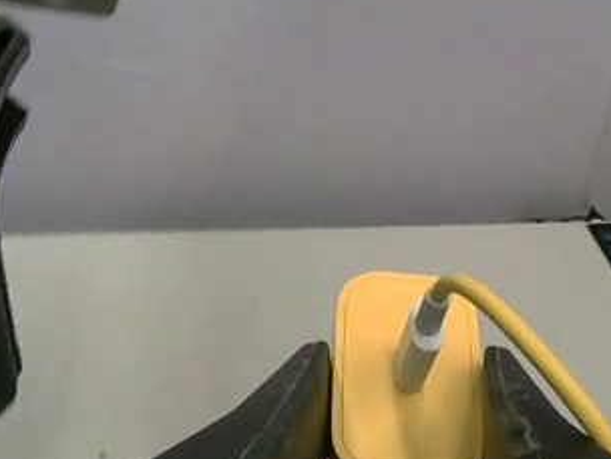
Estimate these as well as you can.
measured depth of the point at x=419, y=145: 31.1 inches
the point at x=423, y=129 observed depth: 30.7 inches
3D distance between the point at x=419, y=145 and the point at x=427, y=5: 5.6 inches
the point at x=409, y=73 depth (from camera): 29.3 inches
